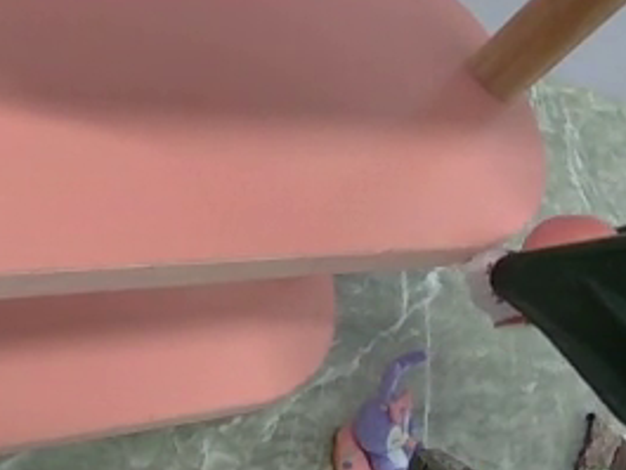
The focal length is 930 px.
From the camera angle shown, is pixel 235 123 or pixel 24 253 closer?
pixel 24 253

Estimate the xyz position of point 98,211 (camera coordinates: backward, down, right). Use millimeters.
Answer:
(-278, -7, -65)

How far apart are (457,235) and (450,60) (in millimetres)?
106

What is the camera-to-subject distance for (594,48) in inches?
37.07

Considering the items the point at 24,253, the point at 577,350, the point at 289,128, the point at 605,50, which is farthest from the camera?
the point at 605,50

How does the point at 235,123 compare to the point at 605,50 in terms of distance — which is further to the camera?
the point at 605,50

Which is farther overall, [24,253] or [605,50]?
[605,50]

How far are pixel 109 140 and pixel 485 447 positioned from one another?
409 millimetres

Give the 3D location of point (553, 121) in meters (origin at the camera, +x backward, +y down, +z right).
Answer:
(-0.915, -0.102, 0.219)

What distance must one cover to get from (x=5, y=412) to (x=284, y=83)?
0.629 ft

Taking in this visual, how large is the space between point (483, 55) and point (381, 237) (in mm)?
142

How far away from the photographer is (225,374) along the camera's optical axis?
49.1 centimetres

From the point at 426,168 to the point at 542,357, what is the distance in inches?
14.23

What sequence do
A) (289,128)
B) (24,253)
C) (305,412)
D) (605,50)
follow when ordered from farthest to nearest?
(605,50) > (305,412) > (289,128) > (24,253)

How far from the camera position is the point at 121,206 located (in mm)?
285

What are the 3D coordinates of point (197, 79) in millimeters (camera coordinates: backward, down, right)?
(-340, -56, -42)

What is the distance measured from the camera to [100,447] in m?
0.454

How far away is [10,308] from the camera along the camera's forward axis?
43.4cm

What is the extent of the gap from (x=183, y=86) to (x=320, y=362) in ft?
0.804

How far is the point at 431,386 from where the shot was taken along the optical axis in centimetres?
62.5

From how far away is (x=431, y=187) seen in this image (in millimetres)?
388

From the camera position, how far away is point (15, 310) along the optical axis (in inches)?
17.13

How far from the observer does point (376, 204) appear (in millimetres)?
361
